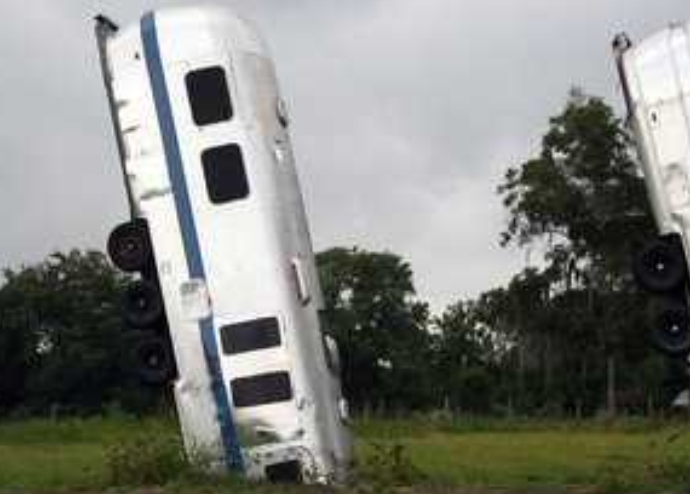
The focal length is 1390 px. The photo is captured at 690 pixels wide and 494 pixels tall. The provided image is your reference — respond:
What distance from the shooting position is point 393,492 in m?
16.5

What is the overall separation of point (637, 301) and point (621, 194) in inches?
138

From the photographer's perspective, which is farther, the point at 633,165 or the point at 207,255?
the point at 633,165

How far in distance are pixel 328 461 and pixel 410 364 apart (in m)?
49.9

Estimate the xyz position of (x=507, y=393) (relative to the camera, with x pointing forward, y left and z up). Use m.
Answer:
(61.87, -7.18, -6.52)

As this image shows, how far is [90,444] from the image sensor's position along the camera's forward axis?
28468 millimetres

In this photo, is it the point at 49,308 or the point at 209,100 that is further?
the point at 49,308

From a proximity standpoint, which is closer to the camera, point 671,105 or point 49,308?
point 671,105

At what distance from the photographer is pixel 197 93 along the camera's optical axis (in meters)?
18.0

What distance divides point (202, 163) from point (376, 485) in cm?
466

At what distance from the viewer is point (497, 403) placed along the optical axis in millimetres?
62299

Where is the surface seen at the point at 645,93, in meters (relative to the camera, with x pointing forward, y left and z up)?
(16.82, -3.56, 1.82)

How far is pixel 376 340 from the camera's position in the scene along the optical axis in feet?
225

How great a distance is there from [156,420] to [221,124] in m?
14.5

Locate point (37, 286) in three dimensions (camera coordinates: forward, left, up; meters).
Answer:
(57.52, 12.92, -1.67)

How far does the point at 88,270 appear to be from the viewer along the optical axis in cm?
5883

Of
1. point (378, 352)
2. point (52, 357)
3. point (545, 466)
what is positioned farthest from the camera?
point (378, 352)

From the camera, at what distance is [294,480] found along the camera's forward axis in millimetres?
17033

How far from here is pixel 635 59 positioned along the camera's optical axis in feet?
55.7

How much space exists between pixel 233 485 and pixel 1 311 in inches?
1670

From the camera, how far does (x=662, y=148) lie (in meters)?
16.6

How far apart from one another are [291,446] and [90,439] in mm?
13810

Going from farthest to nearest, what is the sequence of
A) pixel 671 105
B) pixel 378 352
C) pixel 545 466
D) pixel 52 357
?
pixel 378 352, pixel 52 357, pixel 545 466, pixel 671 105
